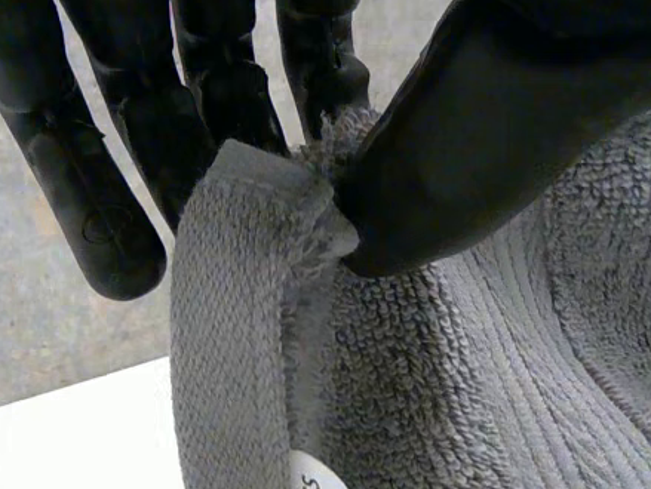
### How far away from the viewer does the spot at pixel [149, 433] sit?
a: 174 mm
b: 399 mm
c: 263 mm
b

### Could you estimate how far the spot at pixel [34, 181] is from the camera?
a: 484 mm
b: 916 mm
a

### Do you think the spot at pixel [107, 421] or the spot at pixel [40, 359] is closer to the camera?
a: the spot at pixel [107, 421]
b: the spot at pixel [40, 359]
a

### Has the spot at pixel [110, 467] got more than 200 mm of space between it and the camera?
a: No
b: Yes
b

### depth check: the spot at pixel [92, 423] beyond the spot at pixel [281, 94]?
a: No
b: Yes
a

### Calculate the distance from the spot at pixel [107, 421] to the spot at pixel [34, 181].
a: 304 mm
b: 623 mm
c: 435 mm
d: 212 mm
d

